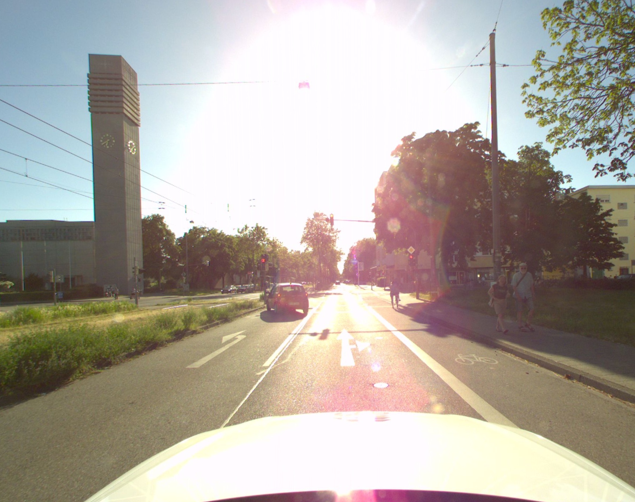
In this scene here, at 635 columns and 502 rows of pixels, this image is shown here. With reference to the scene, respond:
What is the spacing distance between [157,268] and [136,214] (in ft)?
47.8

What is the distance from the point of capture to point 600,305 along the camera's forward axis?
1257 cm

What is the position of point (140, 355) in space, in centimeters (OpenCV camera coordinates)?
(-380, 227, 785)

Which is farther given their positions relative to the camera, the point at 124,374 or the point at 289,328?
the point at 289,328

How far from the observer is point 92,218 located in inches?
2445

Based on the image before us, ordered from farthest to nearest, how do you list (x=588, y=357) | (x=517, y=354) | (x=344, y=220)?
1. (x=344, y=220)
2. (x=517, y=354)
3. (x=588, y=357)

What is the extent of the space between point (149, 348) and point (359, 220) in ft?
59.0

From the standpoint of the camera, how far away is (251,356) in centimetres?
732

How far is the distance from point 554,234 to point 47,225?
88999 mm

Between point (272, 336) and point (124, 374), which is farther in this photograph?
point (272, 336)

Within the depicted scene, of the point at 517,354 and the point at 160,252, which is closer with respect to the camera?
the point at 517,354

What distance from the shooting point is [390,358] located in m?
6.57

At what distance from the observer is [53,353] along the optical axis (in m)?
5.92

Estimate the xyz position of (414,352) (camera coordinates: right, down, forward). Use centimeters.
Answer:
(210, 213, 697)

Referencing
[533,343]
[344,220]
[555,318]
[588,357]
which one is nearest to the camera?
[588,357]

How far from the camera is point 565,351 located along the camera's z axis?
5869 mm

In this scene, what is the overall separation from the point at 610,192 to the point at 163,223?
284ft

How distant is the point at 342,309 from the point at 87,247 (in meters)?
75.0

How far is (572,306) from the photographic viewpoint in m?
12.5

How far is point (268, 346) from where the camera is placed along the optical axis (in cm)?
833

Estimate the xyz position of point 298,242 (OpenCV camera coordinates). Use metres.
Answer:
(-3.05, -1.36, 64.08)

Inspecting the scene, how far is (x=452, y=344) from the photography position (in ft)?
25.7

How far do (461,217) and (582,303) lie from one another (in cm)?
977
